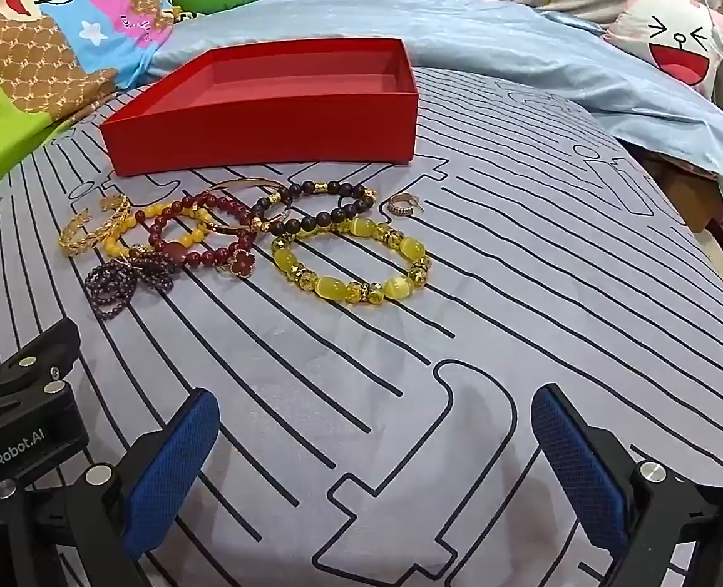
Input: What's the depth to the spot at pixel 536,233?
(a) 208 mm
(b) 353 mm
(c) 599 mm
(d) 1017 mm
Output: a
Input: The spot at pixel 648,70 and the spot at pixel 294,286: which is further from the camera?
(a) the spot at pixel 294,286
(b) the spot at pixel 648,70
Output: b
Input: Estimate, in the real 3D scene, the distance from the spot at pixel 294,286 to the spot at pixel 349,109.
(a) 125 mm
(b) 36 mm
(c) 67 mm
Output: a
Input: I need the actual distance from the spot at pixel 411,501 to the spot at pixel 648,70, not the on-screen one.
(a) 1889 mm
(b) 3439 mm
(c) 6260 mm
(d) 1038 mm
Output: d
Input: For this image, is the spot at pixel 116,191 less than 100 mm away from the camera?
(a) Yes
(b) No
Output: b
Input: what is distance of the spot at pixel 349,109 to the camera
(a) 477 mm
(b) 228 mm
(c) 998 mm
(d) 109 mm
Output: b
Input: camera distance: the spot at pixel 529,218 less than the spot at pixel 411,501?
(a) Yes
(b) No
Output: b
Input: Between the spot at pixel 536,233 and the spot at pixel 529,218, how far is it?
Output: 13 mm
